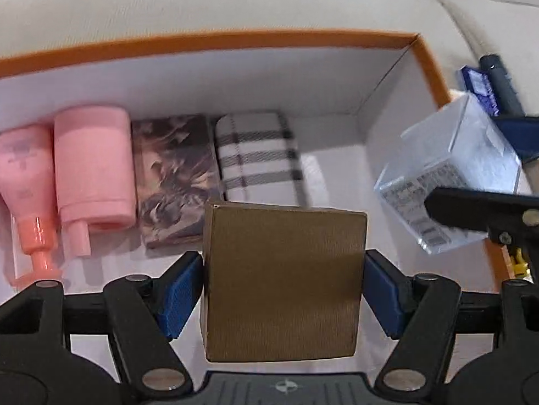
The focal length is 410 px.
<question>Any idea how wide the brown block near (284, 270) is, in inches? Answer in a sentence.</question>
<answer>From the image, the width of the brown block near (284, 270) is estimated at 2.0 inches.</answer>
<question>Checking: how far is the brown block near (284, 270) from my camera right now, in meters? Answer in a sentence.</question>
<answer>From where the picture was taken, the brown block near (284, 270) is about 0.126 meters away.</answer>
